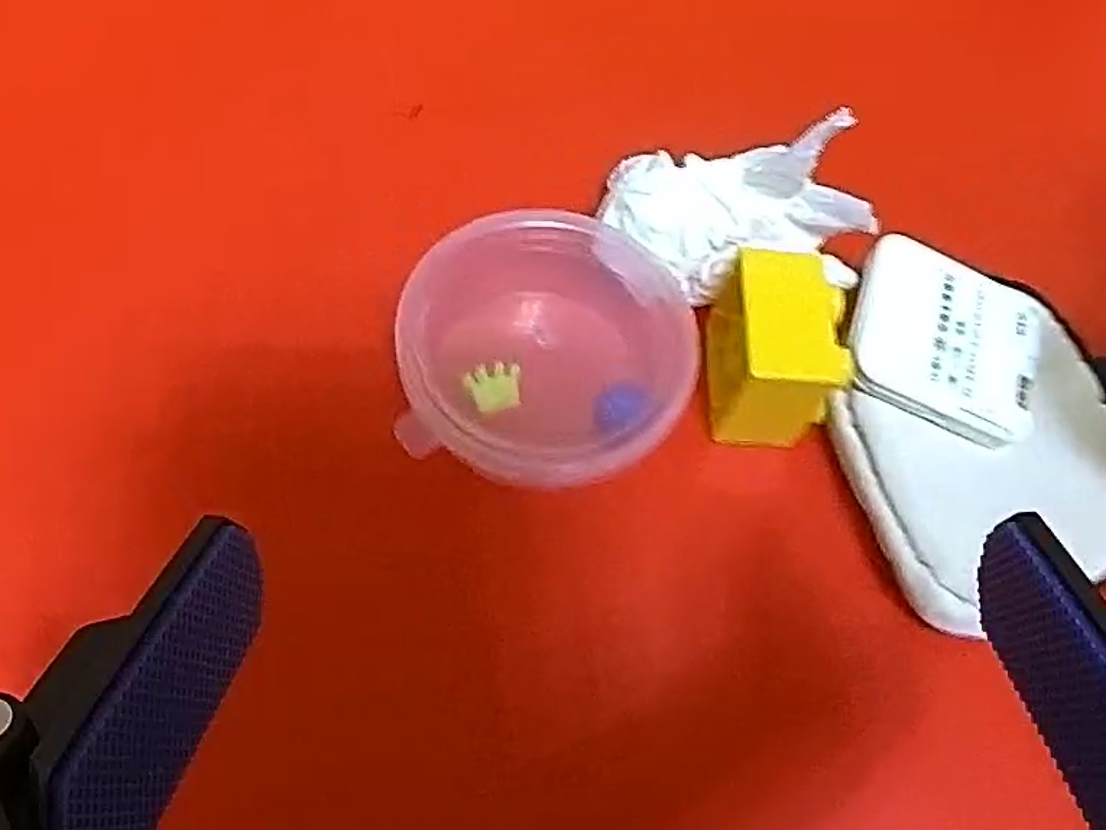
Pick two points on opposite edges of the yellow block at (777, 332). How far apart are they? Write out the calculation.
Real size: about 4.2 cm
Edge pixels: (777, 252), (777, 447)
Apparent size = 447 - 252 = 195 px
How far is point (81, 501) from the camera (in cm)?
15.9
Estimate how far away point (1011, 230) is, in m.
0.245
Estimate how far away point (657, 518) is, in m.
0.180
